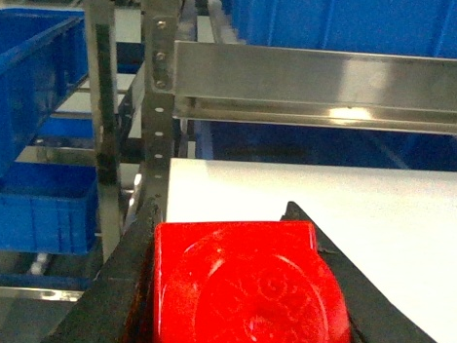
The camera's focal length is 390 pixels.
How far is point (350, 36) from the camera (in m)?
0.448
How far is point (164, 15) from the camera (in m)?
0.554
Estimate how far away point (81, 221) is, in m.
0.921
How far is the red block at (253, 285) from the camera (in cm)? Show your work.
Real size ≈ 3.1 cm
Endpoints: (154, 285), (338, 285)
Apparent size = 338 - 154 = 184 px
Distance from the camera = focal length · real size / apparent size = 390 · 3.1 / 184 = 6.6 cm
